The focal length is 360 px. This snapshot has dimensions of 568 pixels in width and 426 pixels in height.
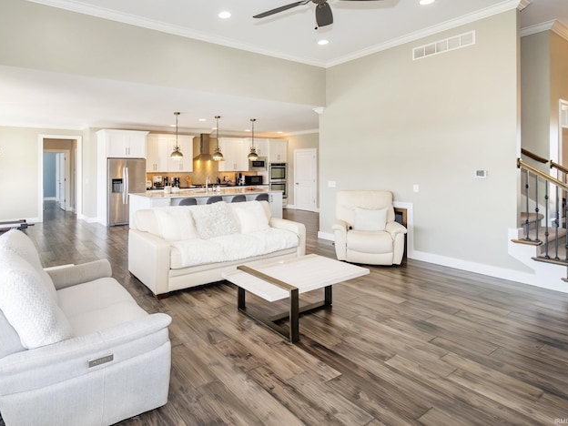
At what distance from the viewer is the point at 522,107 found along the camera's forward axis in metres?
5.50

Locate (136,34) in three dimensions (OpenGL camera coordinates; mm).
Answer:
(-1881, 2275, -4561)

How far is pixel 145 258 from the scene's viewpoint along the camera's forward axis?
408 centimetres

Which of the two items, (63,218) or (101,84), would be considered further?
(63,218)

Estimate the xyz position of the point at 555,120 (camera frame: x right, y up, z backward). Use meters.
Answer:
(4.06, 1.38, -5.38)

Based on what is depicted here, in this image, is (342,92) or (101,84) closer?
(101,84)

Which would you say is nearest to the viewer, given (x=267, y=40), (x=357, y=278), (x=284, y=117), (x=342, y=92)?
(x=357, y=278)

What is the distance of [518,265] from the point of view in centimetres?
441

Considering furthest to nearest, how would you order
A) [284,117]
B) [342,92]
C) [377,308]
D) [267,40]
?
[284,117] → [342,92] → [267,40] → [377,308]

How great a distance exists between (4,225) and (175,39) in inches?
139

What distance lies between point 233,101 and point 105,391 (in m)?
4.99

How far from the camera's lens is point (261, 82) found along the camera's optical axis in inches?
228

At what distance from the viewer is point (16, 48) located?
388 cm

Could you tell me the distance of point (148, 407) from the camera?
202 cm

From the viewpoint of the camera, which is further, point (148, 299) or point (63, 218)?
point (63, 218)

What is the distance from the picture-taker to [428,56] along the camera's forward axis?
17.0ft

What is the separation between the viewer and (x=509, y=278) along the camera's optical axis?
4.47 metres

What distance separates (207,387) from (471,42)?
5.03m

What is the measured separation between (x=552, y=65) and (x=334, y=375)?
5.58m

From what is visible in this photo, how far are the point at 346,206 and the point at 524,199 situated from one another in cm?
274

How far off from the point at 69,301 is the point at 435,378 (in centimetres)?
255

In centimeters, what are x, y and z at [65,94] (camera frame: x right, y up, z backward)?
(-331, 180, -542)

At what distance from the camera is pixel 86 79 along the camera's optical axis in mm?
4460
